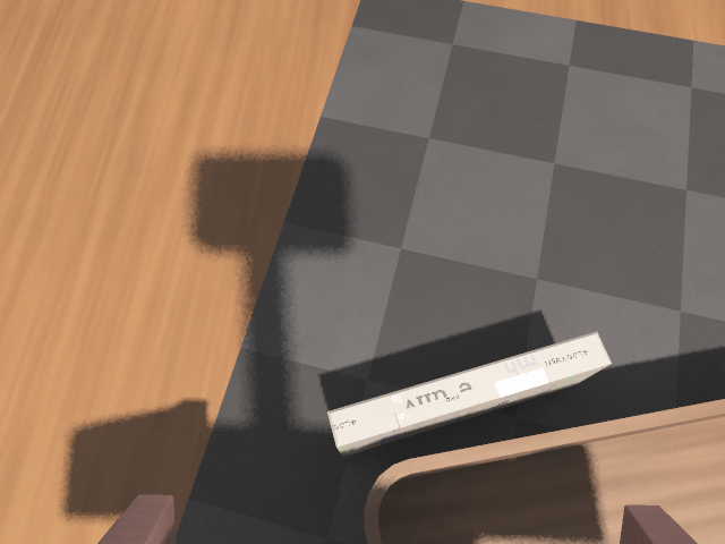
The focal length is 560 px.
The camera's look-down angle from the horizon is 68°.
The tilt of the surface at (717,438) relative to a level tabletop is 0°.
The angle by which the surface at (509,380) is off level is 0°.
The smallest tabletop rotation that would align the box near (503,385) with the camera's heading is 76°.
